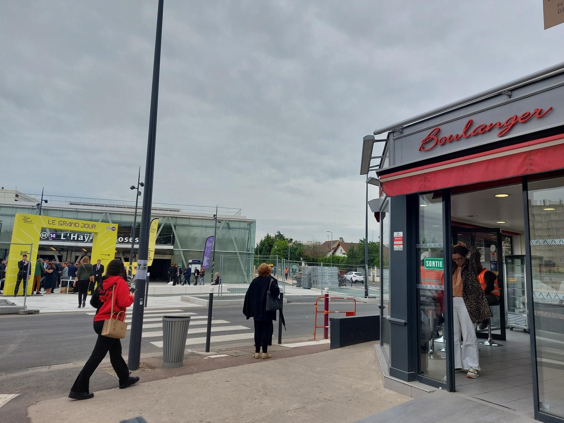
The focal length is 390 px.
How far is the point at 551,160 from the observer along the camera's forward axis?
369cm

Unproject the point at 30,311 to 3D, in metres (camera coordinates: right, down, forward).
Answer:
(-8.90, 3.56, 13.95)

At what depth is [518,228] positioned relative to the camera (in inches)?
379

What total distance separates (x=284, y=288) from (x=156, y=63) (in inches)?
685

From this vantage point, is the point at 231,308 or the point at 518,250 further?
the point at 231,308

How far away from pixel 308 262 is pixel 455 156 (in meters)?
21.6

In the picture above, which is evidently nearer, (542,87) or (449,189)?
(542,87)

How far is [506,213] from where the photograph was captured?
7672mm

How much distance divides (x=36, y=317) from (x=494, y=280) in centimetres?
1355

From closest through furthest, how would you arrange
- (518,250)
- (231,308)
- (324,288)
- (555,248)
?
(555,248) → (518,250) → (231,308) → (324,288)

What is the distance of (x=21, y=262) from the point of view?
61.9ft

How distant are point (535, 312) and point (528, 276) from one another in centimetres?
36

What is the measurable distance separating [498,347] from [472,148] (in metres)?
5.14

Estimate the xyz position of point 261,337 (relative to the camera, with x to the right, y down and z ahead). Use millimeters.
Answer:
(-386, 2376, 7457)

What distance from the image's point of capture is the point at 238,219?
3953 centimetres

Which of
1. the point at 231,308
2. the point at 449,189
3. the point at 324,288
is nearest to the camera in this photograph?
the point at 449,189

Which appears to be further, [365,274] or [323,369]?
[365,274]

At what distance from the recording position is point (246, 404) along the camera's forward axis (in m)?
4.84

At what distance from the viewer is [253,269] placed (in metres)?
32.4

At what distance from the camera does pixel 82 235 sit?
34.2 m

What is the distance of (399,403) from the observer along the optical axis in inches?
190

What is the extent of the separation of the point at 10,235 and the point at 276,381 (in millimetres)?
37490

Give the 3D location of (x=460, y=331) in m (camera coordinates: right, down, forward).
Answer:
(2.52, 1.70, 5.57)
